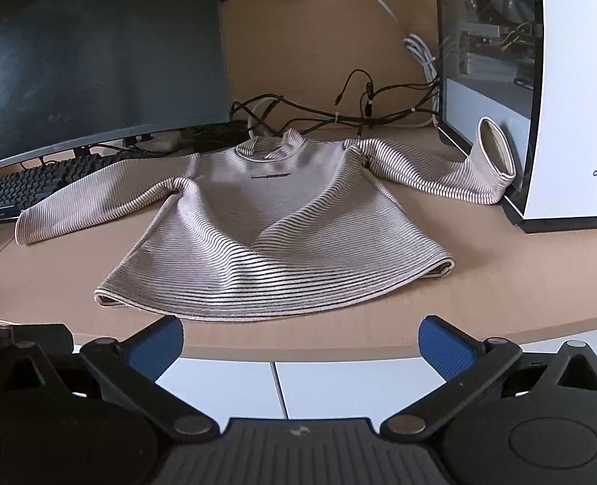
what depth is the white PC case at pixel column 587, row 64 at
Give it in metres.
0.239
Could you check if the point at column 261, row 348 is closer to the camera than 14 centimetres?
nope
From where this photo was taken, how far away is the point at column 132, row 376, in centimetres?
7.1
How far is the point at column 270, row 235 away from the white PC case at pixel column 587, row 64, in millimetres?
375
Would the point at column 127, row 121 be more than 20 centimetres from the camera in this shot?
yep
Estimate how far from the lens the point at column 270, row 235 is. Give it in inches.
14.4
